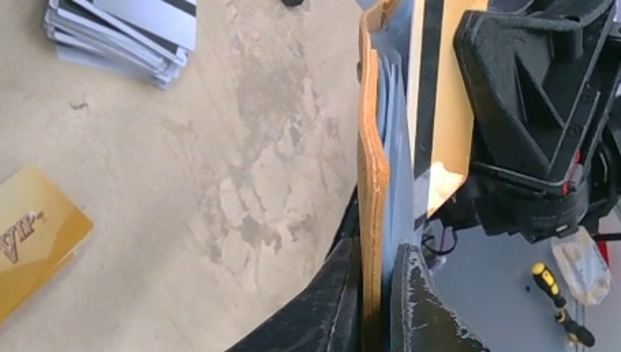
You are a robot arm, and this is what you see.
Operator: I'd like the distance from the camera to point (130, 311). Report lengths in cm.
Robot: Roughly 43.3 cm from the viewpoint.
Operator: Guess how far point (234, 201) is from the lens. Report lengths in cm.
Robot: Looks like 53.2 cm.
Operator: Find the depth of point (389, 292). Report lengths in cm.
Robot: Somewhere near 11.5 cm.
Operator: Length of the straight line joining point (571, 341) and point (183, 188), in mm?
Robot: It comes to 749 mm.
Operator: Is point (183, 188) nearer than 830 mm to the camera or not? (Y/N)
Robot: Y
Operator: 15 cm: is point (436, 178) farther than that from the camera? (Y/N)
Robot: Y
